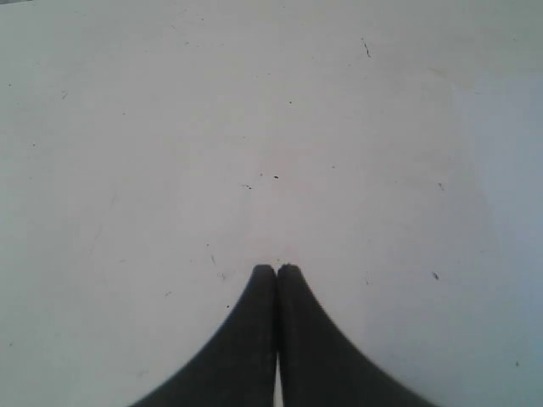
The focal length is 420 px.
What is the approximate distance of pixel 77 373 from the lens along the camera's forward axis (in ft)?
0.717

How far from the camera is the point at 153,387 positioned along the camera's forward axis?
0.210 meters

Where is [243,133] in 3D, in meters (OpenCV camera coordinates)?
(-0.022, -0.043, 0.351)

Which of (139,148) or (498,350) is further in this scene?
(139,148)

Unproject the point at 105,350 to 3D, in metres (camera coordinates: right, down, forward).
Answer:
(-0.088, 0.089, 0.226)

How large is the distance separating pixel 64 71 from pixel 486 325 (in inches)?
17.54

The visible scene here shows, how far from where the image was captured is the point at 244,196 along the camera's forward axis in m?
0.298

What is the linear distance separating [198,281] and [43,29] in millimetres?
445

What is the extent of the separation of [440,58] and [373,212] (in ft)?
0.723

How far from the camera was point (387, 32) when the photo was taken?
455 mm

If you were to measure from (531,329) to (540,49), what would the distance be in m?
0.314

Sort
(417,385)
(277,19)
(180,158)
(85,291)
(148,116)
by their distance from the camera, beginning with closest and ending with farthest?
1. (417,385)
2. (85,291)
3. (180,158)
4. (148,116)
5. (277,19)

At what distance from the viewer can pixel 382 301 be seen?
0.231 metres

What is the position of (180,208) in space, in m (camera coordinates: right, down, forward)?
(-0.064, 0.017, 0.296)

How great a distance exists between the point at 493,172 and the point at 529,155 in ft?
0.112

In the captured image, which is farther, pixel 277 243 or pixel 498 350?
pixel 277 243

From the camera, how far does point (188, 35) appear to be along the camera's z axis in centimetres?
48.8

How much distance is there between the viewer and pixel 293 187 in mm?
300

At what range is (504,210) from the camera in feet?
0.882

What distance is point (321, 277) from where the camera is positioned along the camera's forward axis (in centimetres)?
24.5

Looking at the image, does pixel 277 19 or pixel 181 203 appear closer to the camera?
pixel 181 203

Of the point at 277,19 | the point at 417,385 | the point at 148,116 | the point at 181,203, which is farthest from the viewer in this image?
the point at 277,19

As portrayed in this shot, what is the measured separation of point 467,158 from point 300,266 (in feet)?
0.500
